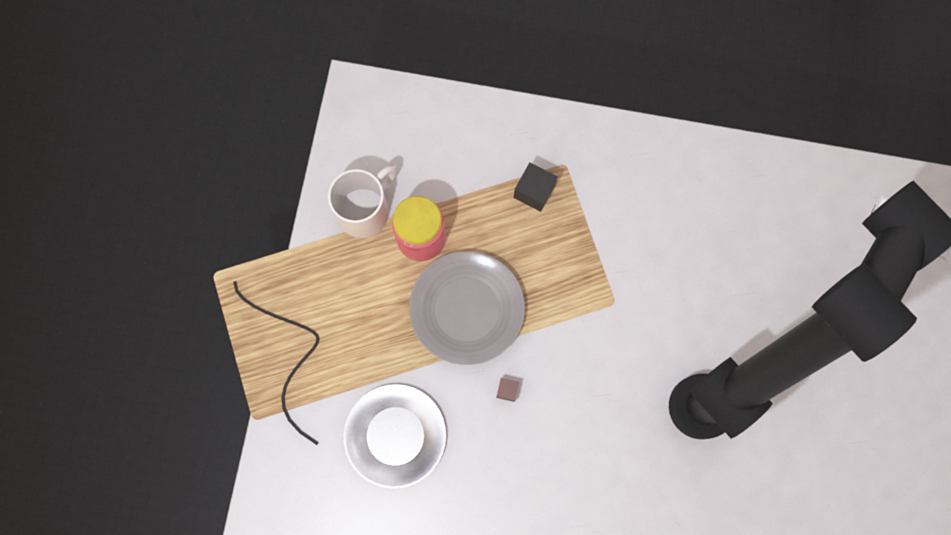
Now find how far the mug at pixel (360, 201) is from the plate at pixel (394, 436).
0.37m
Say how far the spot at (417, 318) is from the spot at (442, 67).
0.93m
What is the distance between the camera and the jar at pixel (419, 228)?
1.41m
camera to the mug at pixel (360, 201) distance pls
1.53m
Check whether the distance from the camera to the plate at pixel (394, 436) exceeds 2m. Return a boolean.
false
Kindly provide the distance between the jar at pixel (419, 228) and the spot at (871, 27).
1.40m
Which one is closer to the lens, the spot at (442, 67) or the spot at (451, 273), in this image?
the spot at (451, 273)
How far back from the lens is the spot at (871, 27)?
2.27m
